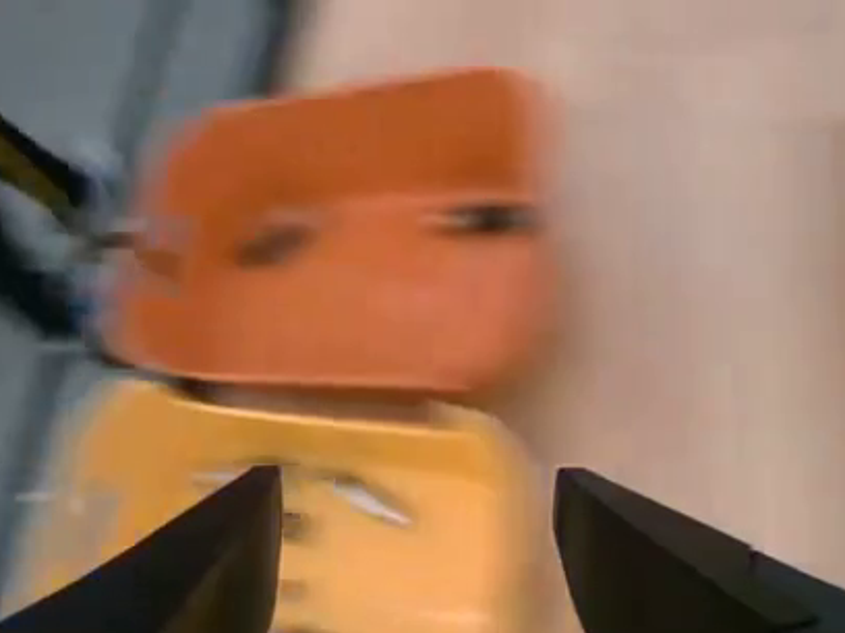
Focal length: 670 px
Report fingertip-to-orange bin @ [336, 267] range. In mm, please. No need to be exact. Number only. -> 277
